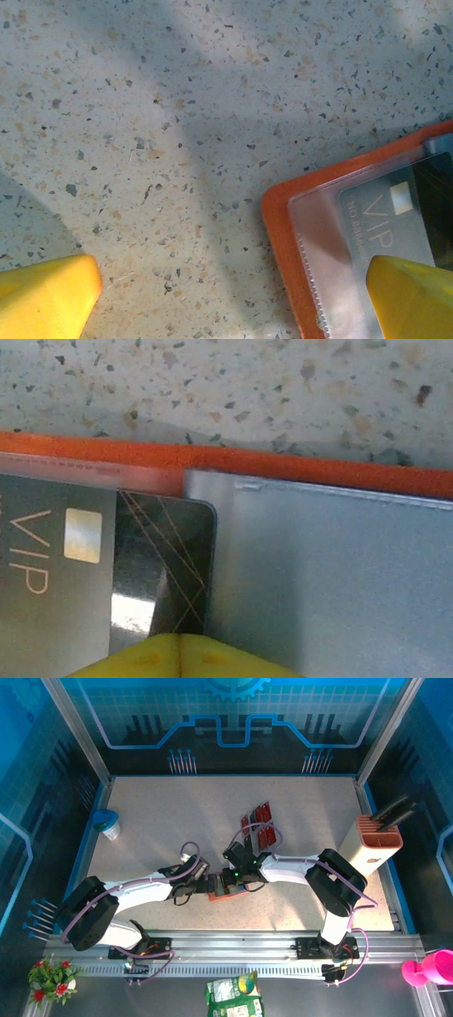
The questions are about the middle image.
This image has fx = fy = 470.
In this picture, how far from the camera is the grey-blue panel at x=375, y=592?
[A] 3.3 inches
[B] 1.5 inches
A
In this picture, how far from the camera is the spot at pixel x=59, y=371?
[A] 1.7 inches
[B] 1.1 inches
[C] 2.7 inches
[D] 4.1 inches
D
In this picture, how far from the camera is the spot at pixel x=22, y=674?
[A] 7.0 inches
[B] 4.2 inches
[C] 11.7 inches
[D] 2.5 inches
B
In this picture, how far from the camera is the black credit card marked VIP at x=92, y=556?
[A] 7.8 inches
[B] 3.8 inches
B
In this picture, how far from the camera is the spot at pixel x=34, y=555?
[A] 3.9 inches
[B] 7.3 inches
A
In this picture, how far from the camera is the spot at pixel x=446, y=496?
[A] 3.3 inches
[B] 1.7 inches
A
